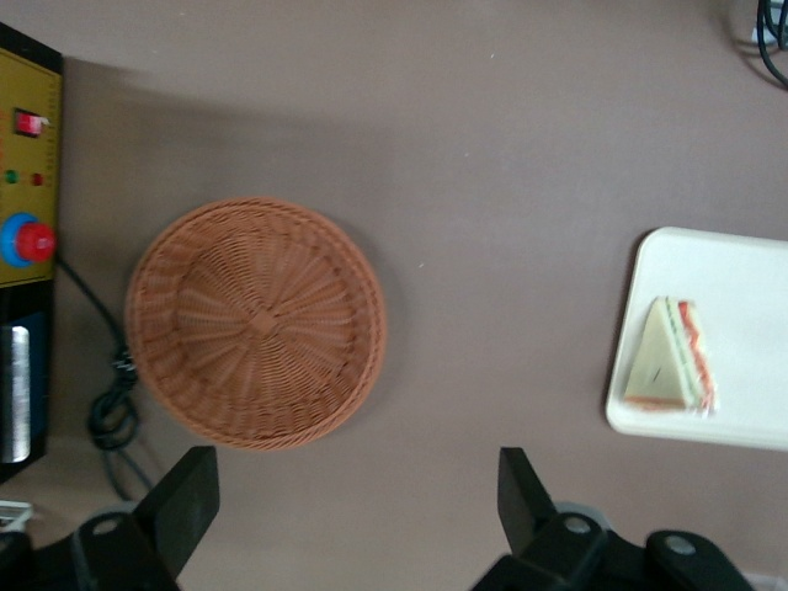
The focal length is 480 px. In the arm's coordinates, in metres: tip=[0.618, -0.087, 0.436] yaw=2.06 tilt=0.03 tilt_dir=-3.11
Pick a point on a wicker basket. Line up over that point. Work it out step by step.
Wicker basket: pixel (256, 323)
Where the gripper would land: (379, 303)
Offset right in the picture ≈ -0.150 m
Offset up in the picture ≈ -0.028 m
Picture right, in the arm's axes = (cos(yaw), sin(yaw)) = (cos(2.06), sin(2.06)) = (-0.470, 0.883)
Picture up, in the arm's axes = (-sin(yaw), cos(yaw)) = (-0.883, -0.470)
Move = offset right × picture right + offset up × picture up = -0.150 × (-0.470, 0.883) + (-0.028) × (-0.883, -0.470) = (0.095, -0.119) m
Goal = tip + move = (0.618, -0.087) + (0.095, -0.119) = (0.713, -0.206) m
Distance to move = √(0.095² + (-0.119)²) = 0.152 m
Lined up before the move (within 0.02 m)? 0.152 ≥ 0.02, so no
